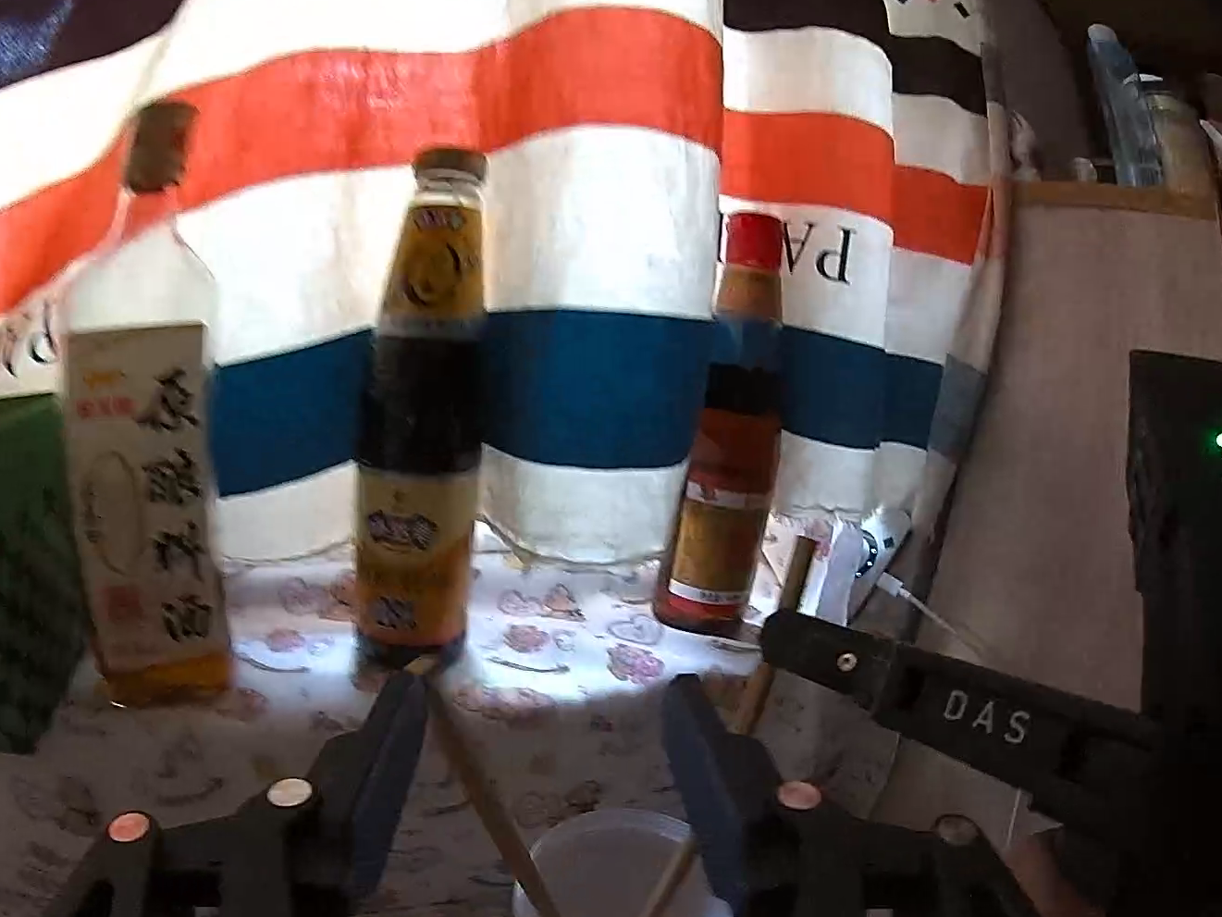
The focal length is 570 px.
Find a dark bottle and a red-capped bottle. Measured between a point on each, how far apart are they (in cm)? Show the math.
Dark bottle: pixel (420, 402), depth: about 22.9 cm
Red-capped bottle: pixel (708, 564), depth: about 32.1 cm
Gap in the image plane: about 16.5 cm
Depth gap = 32.1 - 22.9 = 9.2 cm
Total distance = sqrt(gap in the image plane^2 + depth gap^2) = sqrt(16.5^2 + 9.2^2) = 18.9 cm
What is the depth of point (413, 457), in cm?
23.5
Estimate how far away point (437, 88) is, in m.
0.200
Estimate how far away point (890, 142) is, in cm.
23.3
